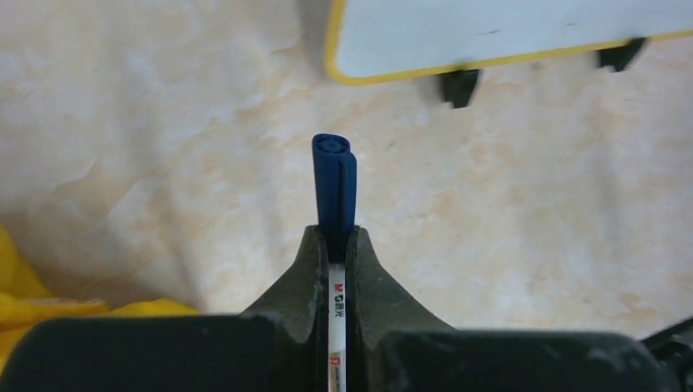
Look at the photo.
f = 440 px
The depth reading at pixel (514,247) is 0.354 m.
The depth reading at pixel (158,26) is 0.253 m.
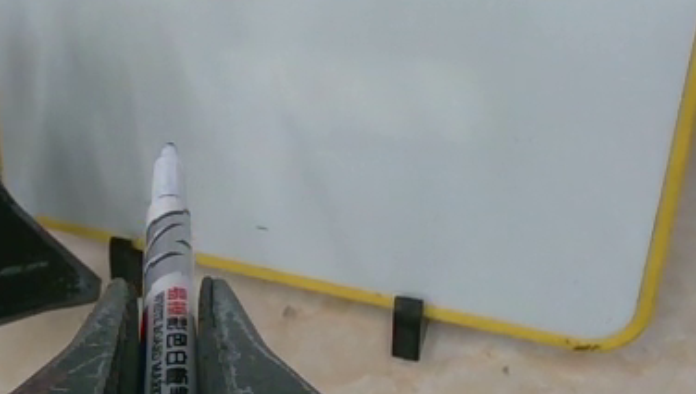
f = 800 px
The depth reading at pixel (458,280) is 0.377 m.
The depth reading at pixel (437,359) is 0.404 m.
